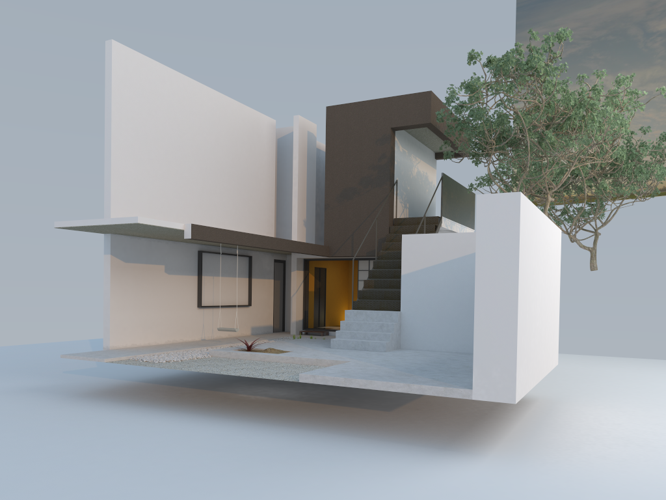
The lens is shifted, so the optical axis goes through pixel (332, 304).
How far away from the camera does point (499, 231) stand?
647 centimetres

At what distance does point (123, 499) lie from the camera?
5.06m

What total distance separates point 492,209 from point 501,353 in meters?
1.63

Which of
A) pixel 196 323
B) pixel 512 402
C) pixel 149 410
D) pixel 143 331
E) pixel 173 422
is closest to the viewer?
pixel 512 402

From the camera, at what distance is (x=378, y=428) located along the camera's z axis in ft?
25.7

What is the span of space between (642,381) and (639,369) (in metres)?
2.37

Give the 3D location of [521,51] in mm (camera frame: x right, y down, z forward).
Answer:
(3412, -4556, 10368)

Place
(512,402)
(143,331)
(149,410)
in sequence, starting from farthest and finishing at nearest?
(143,331)
(149,410)
(512,402)

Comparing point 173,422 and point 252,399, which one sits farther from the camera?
point 252,399

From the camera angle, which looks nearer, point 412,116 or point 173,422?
point 173,422

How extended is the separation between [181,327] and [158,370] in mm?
1340

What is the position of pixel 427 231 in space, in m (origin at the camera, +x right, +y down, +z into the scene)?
(2.18, -1.68, 13.26)

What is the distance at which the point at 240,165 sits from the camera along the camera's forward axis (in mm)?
14301

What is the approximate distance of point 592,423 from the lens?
27.5 ft

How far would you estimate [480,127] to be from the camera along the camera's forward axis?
36.9ft

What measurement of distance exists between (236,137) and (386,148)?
12.2 ft

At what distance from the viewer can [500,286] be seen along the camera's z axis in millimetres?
6473

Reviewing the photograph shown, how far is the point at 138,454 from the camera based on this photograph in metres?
6.44

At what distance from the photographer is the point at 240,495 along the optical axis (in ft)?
17.1

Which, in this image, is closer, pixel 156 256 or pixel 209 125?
pixel 156 256

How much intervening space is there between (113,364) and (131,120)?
5.89 meters

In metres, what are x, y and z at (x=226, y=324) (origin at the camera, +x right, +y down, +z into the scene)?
(-2.60, 0.49, 13.95)

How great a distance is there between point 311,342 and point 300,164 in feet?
17.5
